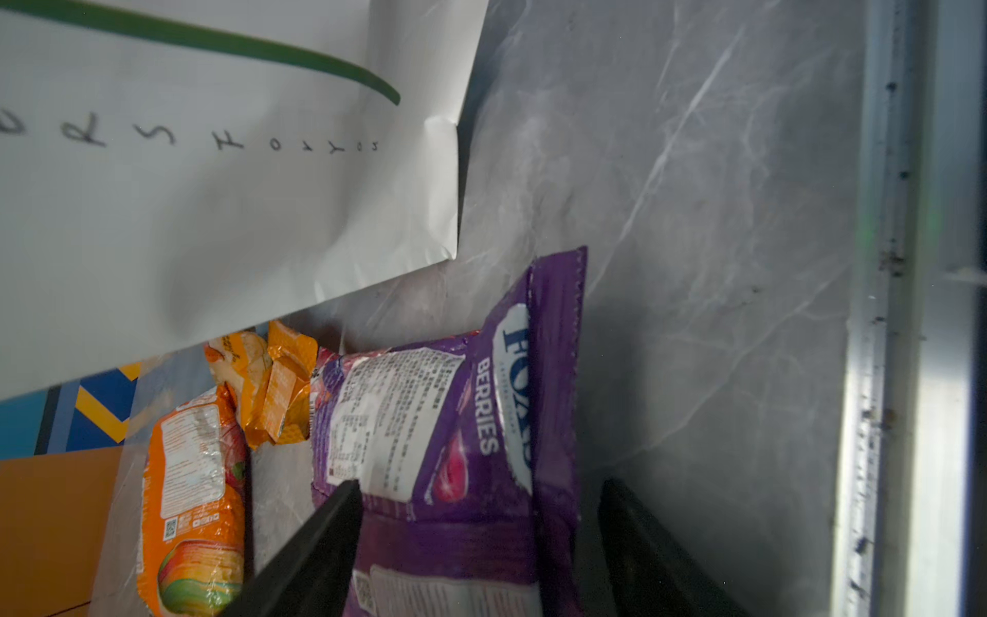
- Would a depth camera at this viewpoint give the orange packet @ (190, 545) a lesser depth reading than the purple snack packet @ (443, 420)?
- No
- Suppose the orange packet @ (190, 545) stays put and the purple snack packet @ (443, 420) gets nudged toward it. Seen from the camera, does the purple snack packet @ (443, 420) slide right or left?
- Left
- From the camera's viewpoint, on which side of the purple snack packet @ (443, 420) is the orange packet @ (190, 545) located: right or left?
- Left
- Would an on-camera flash light the orange packet @ (190, 545) less strongly than the purple snack packet @ (443, 420)?
- Yes
